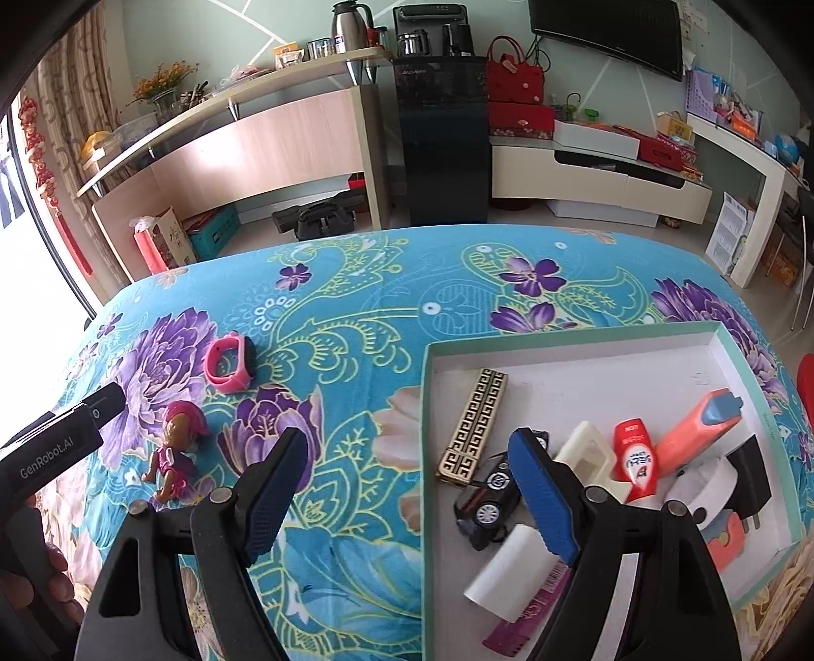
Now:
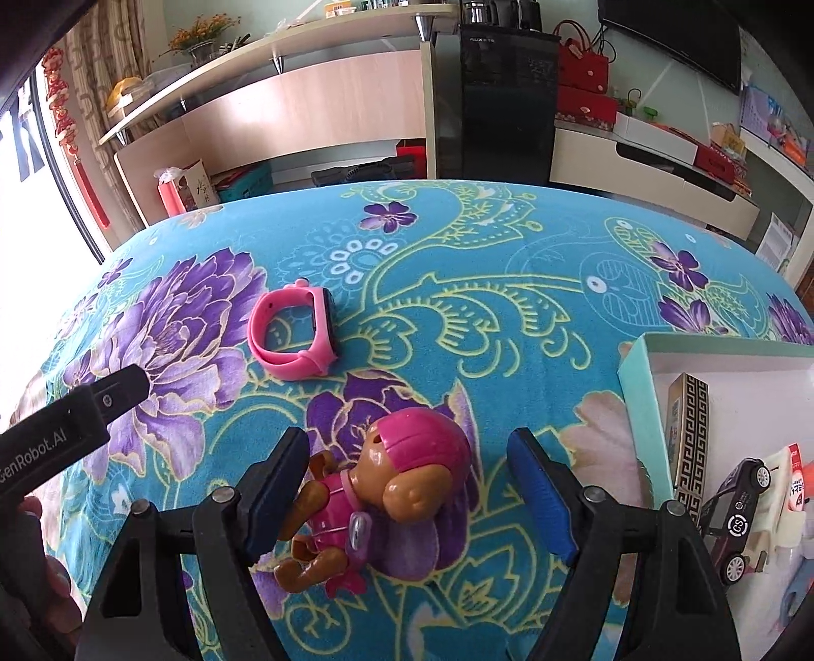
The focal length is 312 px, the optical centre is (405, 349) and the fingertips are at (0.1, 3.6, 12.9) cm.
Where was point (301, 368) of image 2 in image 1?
[232, 385]
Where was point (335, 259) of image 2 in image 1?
[257, 314]
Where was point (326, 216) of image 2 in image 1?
[254, 280]
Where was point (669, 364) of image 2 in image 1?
[473, 362]
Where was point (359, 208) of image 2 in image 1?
[277, 271]
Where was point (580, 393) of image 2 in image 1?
[394, 389]
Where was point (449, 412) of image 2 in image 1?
[308, 405]
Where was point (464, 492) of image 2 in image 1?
[313, 449]
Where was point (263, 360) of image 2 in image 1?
[213, 383]
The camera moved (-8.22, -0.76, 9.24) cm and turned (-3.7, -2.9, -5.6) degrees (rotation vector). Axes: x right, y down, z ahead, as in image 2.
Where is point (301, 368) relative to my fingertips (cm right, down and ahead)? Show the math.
Same point in image 1: (232, 385)
Lens distortion: too large to triangulate
Depth ≈ 13.9 cm
Right of the camera ≈ -4.8 cm
Down from the camera ≈ 0.9 cm
Offset = (right, down, depth) - fingertips = (-4.8, 0.9, 13.9) - (0.1, 3.6, 12.9) = (-4.9, -2.7, 1.0) cm
Between the fingers? no
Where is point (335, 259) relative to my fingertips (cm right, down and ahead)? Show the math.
Same point in image 1: (257, 314)
Lens distortion: too large to triangulate
Depth ≈ 20.0 cm
Right of the camera ≈ -4.7 cm
Down from the camera ≈ -6.1 cm
Offset = (right, down, depth) - fingertips = (-4.7, -6.1, 20.0) - (0.1, 3.6, 12.9) = (-4.8, -9.7, 7.1) cm
Between the fingers? no
